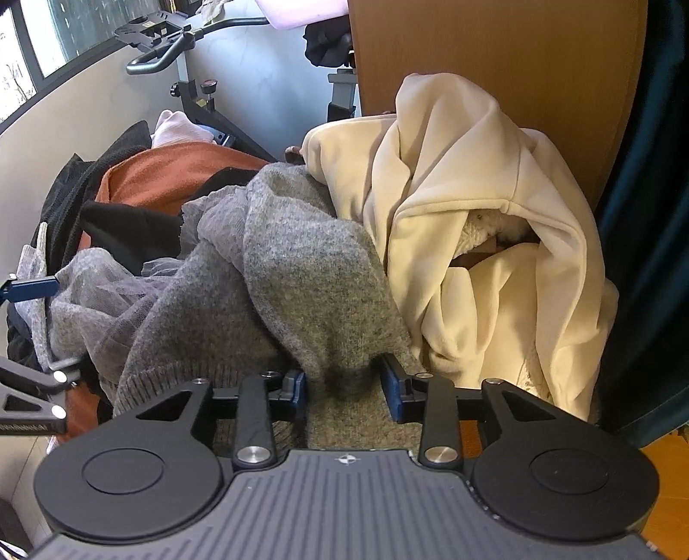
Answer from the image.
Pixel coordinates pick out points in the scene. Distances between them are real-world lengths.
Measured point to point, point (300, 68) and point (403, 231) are 93 centimetres apart.
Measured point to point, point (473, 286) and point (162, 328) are 17 centimetres apart.
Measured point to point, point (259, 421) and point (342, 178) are 17 centimetres apart.
